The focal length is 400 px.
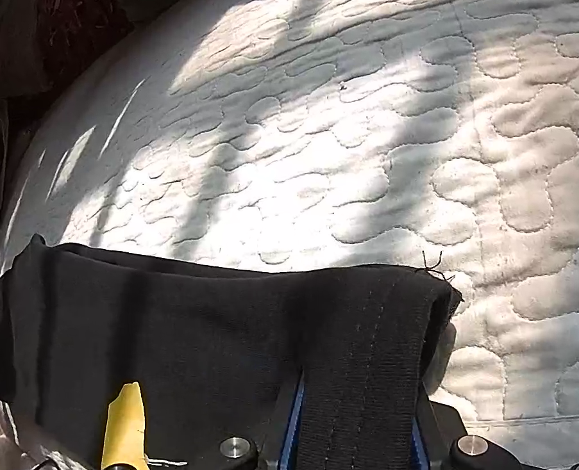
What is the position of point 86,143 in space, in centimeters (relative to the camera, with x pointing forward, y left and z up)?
(35.8, 21.0, 9.6)

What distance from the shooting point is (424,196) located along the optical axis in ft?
0.41

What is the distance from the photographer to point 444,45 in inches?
5.51

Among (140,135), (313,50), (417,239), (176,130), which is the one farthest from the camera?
(140,135)

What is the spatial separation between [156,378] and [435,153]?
0.15 meters

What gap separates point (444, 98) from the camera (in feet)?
0.43

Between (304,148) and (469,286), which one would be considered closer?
(469,286)

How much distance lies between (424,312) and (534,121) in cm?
7.5

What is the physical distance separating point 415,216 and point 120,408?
16.8 cm

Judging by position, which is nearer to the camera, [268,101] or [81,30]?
[268,101]

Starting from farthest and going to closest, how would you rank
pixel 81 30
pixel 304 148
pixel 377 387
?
pixel 81 30, pixel 304 148, pixel 377 387

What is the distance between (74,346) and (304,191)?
17.0 cm

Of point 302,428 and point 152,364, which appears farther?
point 152,364

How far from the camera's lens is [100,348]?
0.627 ft

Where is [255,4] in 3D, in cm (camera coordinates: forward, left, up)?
(24.3, 2.9, 16.2)

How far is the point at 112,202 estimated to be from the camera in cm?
25.2

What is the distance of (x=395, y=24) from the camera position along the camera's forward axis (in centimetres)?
16.2

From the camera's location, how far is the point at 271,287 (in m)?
0.14

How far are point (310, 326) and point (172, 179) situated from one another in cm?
13.8

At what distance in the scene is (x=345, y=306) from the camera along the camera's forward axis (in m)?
0.11

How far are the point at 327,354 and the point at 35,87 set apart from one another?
0.81 meters

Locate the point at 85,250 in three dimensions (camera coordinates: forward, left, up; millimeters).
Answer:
(234, 134, -7)

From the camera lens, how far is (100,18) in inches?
21.14
